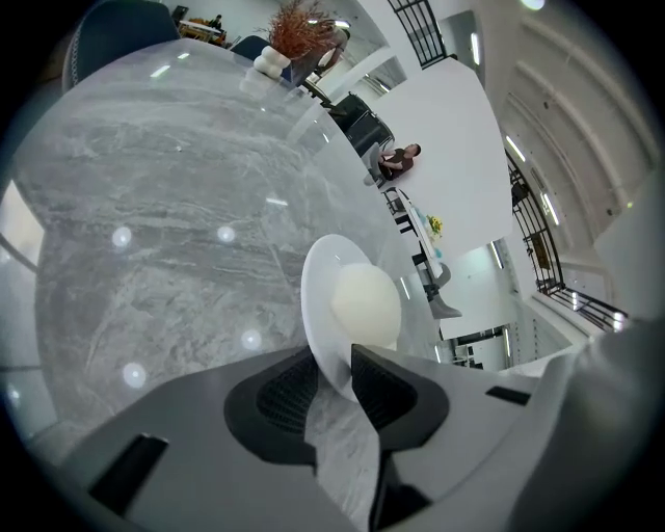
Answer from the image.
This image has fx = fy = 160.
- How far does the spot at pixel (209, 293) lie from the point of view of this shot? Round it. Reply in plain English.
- 7 centimeters from the camera.
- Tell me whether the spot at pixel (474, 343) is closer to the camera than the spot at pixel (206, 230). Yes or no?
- no
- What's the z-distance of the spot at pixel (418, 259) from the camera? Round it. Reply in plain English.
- The depth is 109 centimeters.
